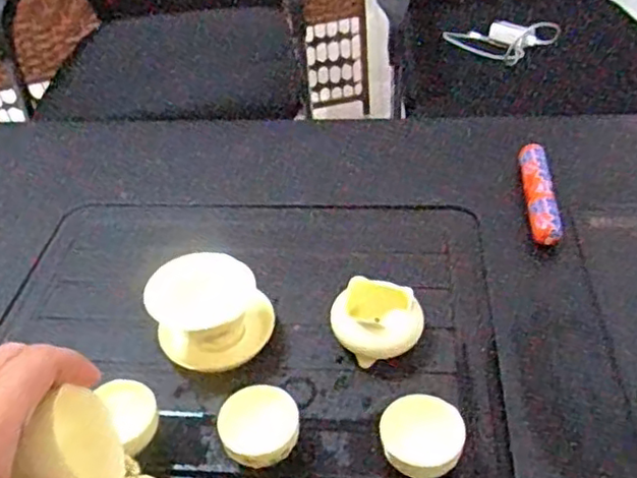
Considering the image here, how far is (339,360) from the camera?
58.1 centimetres

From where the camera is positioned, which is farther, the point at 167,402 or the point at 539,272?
the point at 539,272

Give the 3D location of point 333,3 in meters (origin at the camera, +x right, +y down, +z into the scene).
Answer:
(0.039, -0.617, 1.737)

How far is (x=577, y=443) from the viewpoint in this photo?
50.8cm

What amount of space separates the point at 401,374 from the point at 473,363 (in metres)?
0.064

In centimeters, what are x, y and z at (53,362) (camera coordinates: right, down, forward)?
(-12.1, 5.7, 30.4)

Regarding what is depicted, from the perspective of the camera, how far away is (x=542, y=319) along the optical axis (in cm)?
60.2

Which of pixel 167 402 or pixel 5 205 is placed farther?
pixel 5 205

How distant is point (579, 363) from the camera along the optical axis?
0.560m

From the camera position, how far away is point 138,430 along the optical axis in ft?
1.623

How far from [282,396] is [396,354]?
0.374ft

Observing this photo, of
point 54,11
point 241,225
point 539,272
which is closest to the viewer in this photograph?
point 539,272

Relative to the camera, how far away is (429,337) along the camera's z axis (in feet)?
1.966

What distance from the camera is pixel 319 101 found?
6.263ft

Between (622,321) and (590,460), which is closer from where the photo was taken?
(590,460)

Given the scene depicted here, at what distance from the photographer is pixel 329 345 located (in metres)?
0.595

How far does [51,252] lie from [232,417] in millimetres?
340

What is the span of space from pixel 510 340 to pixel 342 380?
154 millimetres

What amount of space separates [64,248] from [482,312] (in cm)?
44.9

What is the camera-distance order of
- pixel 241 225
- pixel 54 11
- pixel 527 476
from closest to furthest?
pixel 527 476
pixel 241 225
pixel 54 11

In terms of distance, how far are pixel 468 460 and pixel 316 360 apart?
0.500ft

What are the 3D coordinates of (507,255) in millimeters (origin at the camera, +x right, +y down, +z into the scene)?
(192, 17, 673)

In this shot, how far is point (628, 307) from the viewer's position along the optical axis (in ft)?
1.969
